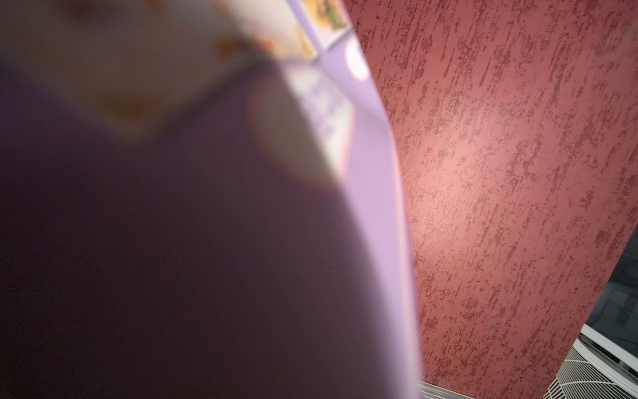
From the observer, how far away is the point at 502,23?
0.517 meters

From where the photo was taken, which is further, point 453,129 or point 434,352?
point 434,352

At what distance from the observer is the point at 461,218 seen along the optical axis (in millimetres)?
599

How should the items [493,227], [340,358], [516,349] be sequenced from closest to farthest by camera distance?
[340,358] < [493,227] < [516,349]

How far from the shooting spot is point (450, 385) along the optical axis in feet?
2.252

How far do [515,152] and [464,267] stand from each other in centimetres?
30.5

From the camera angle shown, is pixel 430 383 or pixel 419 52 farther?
pixel 430 383

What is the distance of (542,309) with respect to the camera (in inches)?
24.10

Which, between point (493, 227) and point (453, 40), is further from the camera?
point (493, 227)

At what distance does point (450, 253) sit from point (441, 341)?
0.855ft

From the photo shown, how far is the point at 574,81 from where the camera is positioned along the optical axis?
1.699 feet

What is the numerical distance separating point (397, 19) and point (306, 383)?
0.691m

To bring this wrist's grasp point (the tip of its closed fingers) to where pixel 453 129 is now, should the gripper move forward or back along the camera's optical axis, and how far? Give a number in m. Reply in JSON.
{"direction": "forward", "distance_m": 0.472}

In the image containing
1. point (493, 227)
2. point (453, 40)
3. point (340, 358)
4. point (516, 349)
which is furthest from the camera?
point (516, 349)

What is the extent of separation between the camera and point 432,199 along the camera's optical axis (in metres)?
0.600

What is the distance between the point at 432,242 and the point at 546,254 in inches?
11.20

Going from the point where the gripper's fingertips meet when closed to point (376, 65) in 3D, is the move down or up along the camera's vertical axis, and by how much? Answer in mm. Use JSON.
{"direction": "up", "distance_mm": 358}

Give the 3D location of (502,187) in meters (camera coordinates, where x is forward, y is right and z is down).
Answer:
(0.574, 0.483, -0.018)

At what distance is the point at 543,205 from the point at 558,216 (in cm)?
4.6

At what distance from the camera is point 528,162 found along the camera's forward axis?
55.7 cm

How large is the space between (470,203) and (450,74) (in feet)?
1.013

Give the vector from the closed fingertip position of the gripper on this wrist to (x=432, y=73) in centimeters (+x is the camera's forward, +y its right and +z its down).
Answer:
(45.8, 29.1, -33.1)

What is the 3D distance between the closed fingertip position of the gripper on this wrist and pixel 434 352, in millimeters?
786

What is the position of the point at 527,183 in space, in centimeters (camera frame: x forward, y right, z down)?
(56.5, 53.8, -2.8)

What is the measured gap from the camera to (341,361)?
0.063 metres

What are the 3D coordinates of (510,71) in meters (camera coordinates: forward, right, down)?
(0.531, 0.465, -0.274)

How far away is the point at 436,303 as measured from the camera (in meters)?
0.647
